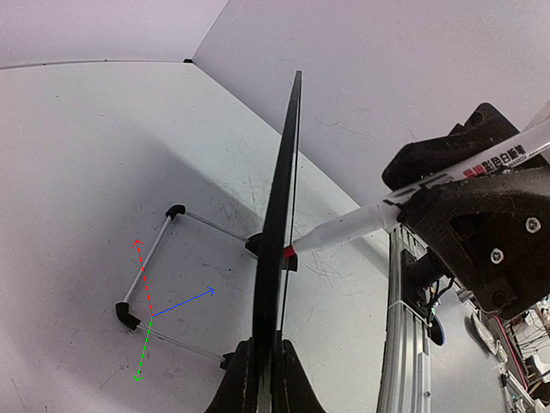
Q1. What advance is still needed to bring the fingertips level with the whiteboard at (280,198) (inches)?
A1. Approximately 0.8 inches

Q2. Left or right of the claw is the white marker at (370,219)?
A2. Right

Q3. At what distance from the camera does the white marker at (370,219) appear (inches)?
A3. Approximately 3.3 inches

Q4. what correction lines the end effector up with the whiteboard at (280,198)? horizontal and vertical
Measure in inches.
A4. 0.1 inches to the right; 1.9 inches up

